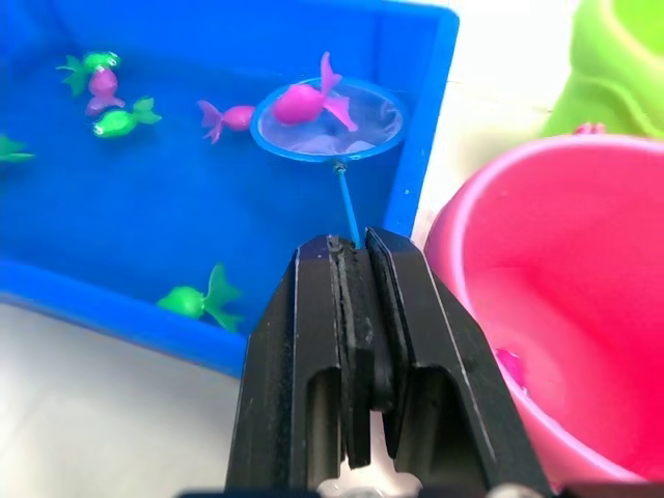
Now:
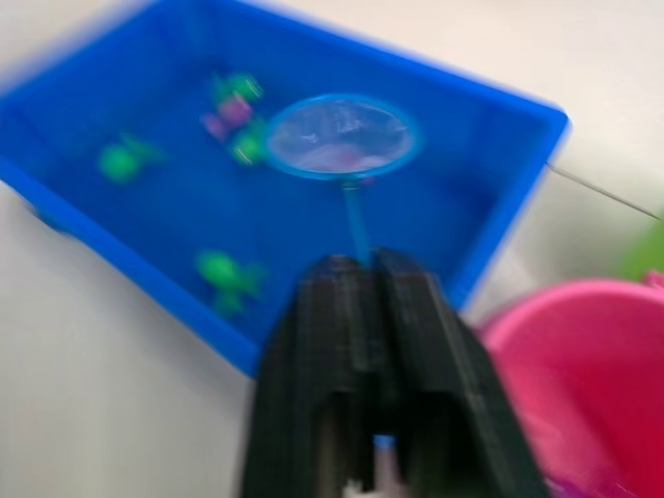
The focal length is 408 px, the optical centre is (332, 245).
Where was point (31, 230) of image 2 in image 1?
out of view
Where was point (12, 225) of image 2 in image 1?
out of view
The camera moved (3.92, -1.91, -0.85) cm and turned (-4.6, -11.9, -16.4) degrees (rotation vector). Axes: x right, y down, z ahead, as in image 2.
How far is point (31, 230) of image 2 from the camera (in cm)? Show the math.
In image 1: out of view, so can't triangulate
Depth ~ 25.5 cm
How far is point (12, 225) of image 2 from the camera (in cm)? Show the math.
In image 1: out of view, so can't triangulate
Depth ~ 25.7 cm
